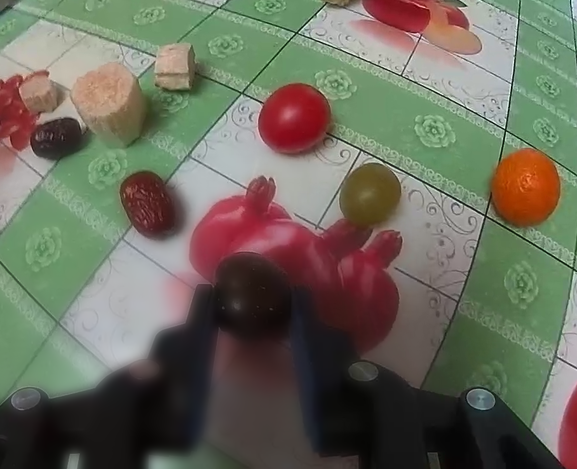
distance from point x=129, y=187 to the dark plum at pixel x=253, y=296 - 7.2 centimeters
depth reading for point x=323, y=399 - 7.8 centimeters
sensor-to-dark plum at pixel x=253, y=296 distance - 11.4 centimeters
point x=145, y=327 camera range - 14.1 centimeters
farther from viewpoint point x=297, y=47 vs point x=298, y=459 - Point x=297, y=47
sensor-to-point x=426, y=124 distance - 18.7 centimeters
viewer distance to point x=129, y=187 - 14.6 centimeters
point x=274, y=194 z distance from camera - 16.7 centimeters
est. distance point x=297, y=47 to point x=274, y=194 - 10.0 centimeters
